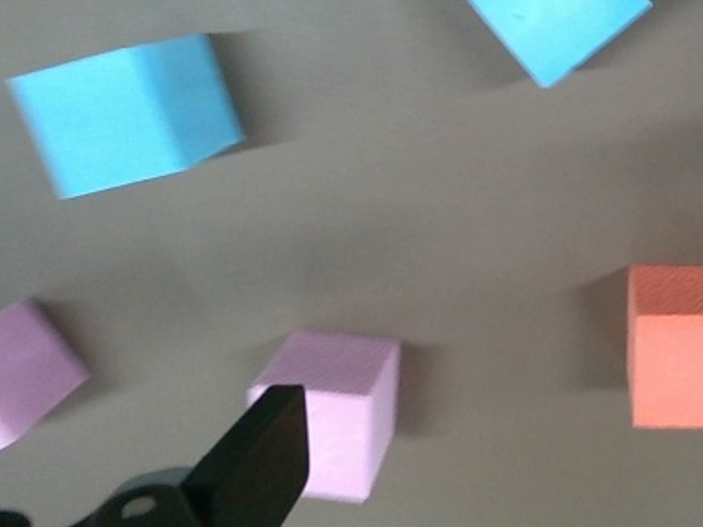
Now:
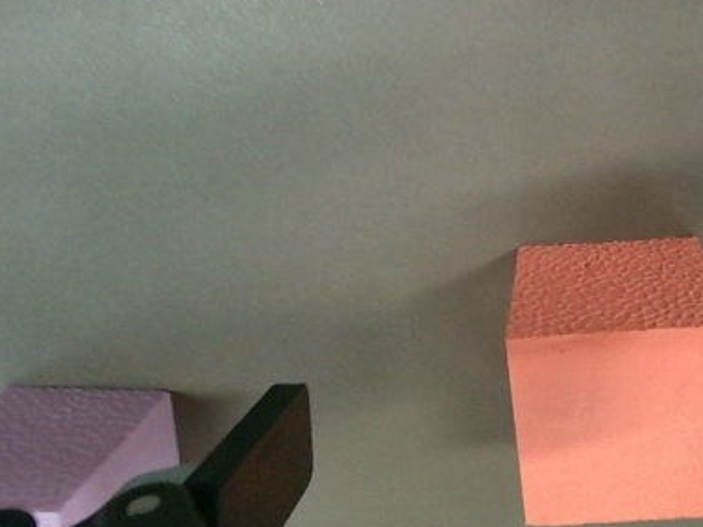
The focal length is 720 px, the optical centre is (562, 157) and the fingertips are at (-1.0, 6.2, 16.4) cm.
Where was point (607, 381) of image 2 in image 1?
[690, 342]
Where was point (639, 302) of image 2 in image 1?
out of view
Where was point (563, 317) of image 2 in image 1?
[664, 306]
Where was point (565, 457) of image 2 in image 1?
[661, 385]
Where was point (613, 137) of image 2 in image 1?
[693, 203]
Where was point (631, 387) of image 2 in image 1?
out of view
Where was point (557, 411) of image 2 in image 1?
[659, 357]
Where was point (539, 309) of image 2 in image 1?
[649, 301]
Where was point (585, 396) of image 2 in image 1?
[676, 350]
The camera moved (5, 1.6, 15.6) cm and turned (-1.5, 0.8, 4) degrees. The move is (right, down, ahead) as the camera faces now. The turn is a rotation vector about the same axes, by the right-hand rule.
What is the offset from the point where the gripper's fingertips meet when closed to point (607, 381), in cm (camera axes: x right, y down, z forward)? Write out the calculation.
Match in image 1: (690, 342)
Lens distortion: small
Corrected for the turn = (690, 342) rotated by (1.5, -0.8, -4) degrees = (691, 313)
Parallax in x = 691 - 607 = 84 px
Pixels from centre = 691 - 562 = 129 px
Depth = (focal length * move right - pixels from centre * move ahead) / parallax = (720 * 5 - 129 * 15.6) / 84 = (3600 - 2012.4) / 84 = 1587.6 / 84 = 18.9 cm
Right of the camera = (x - centre x) * depth / focal length = (607 - 562) * 18.9 / 720 = 1.2 cm
Down from the camera = (y - centre y) * depth / focal length = (381 - 157) * 18.9 / 720 = 5.9 cm
From the fingertips = (right, down, depth) - fingertips = (1.2, 5.9, 18.9) - (-1.0, 6.2, 16.4) = (2.2, -0.3, 2.5) cm
Between the fingers? no
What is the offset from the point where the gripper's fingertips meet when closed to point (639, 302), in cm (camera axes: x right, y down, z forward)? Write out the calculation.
Match in image 1: out of view, so can't triangulate
Depth ≈ 20.1 cm
Right of the camera = (x - centre x) * depth / focal length = (639 - 562) * 20.1 / 720 = 2.1 cm
Down from the camera = (y - centre y) * depth / focal length = (302 - 157) * 20.1 / 720 = 4.0 cm
From the fingertips = (right, down, depth) - fingertips = (2.1, 4.0, 20.1) - (-1.0, 6.2, 16.4) = (3.1, -2.2, 3.7) cm
Between the fingers? no
